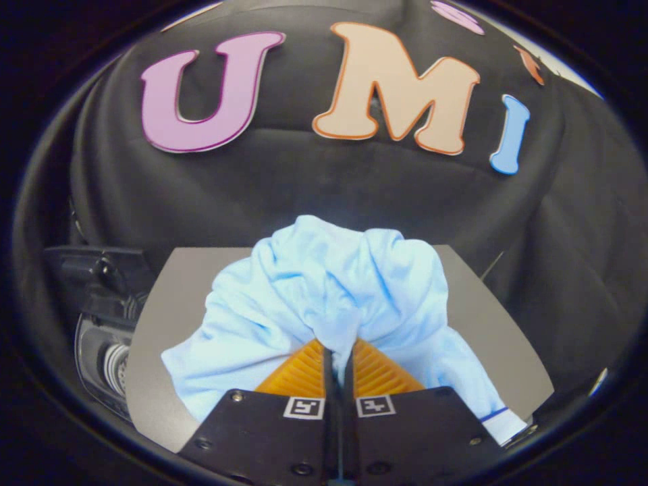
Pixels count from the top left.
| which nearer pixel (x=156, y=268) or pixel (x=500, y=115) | Pixel (x=500, y=115). |
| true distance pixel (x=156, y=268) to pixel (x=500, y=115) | 105.4cm. |
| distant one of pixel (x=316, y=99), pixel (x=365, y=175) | Pixel (x=365, y=175). |
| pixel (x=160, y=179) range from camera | 35.9cm. |
